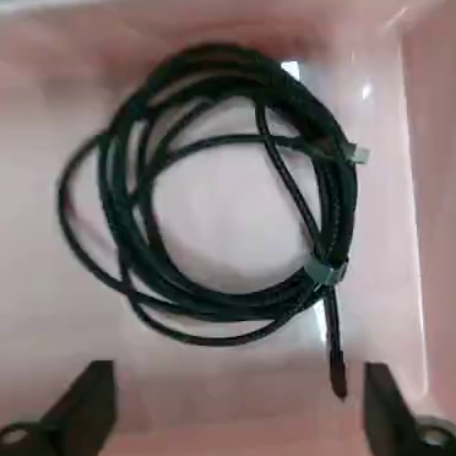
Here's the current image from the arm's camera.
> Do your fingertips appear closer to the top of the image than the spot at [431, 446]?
Yes.
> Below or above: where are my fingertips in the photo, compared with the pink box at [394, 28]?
In the photo, the fingertips are below the pink box at [394, 28].
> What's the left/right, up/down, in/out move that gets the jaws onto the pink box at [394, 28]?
Travel 7.1 cm right, 13.6 cm up and 10.4 cm forward.
